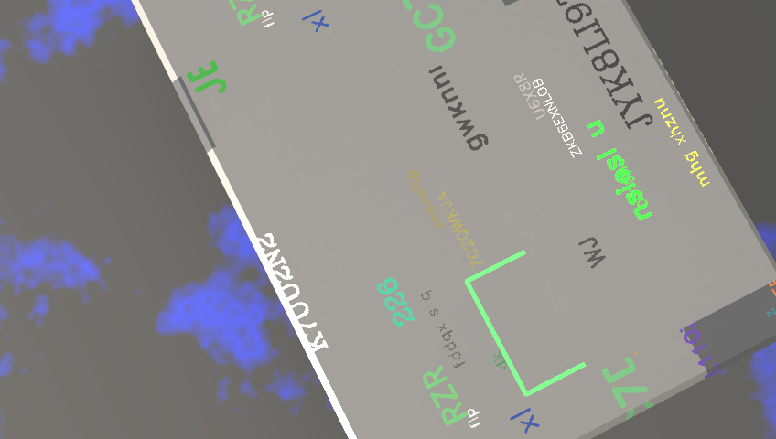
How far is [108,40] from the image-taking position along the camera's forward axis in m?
0.48

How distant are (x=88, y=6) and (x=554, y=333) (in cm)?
37.2

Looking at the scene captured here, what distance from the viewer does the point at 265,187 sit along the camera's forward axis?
0.15 m

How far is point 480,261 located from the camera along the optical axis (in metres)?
0.15

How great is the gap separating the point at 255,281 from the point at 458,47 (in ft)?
1.04

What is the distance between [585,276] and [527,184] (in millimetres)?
13

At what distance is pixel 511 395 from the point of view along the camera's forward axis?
0.15 metres

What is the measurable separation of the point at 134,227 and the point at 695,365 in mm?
345

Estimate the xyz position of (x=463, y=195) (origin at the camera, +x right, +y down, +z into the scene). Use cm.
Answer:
(0.9, -0.3, 15.3)

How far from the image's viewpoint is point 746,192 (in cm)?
47.5

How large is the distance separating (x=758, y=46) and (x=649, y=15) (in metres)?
0.04

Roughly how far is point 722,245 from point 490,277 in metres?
0.03

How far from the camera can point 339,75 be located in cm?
15.5

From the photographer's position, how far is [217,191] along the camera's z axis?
473 millimetres

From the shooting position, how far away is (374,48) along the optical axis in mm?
156

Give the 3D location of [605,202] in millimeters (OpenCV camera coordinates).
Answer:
(25, -2, 153)

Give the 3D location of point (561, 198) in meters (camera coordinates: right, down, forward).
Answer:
(0.020, -0.002, 0.153)

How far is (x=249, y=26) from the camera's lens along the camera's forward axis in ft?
0.51
